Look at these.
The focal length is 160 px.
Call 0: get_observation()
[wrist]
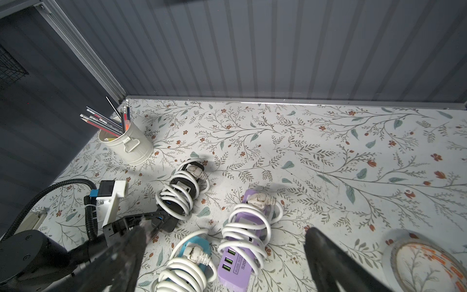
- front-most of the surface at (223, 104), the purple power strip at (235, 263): the purple power strip at (235, 263)
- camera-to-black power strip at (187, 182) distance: 371mm
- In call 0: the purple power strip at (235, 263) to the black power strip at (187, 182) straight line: 179mm
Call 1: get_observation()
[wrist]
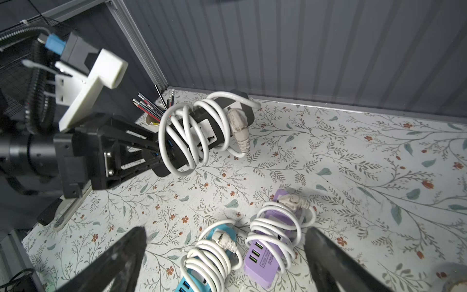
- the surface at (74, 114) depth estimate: 166mm
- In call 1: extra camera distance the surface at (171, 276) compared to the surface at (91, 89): 175mm
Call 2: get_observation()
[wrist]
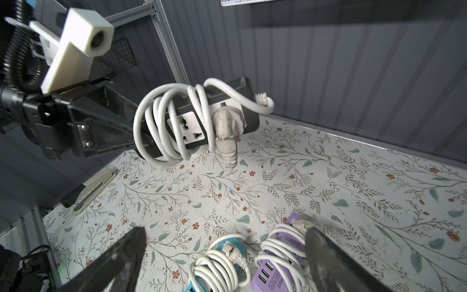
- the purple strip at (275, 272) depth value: 268mm
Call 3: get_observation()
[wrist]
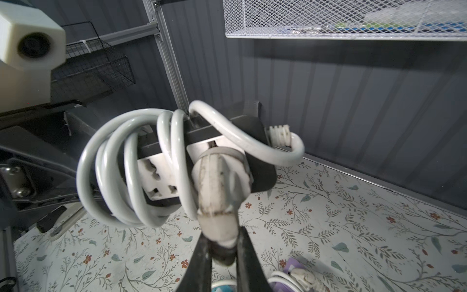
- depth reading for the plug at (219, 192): 75mm
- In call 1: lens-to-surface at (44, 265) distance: 428mm
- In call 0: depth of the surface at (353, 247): 287mm
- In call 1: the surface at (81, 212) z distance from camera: 497mm
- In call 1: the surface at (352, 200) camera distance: 333mm
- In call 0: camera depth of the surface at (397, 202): 310mm
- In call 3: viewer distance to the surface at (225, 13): 360mm
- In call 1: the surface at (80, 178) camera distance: 160mm
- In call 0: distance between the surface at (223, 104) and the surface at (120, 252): 536mm
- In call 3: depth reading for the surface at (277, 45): 450mm
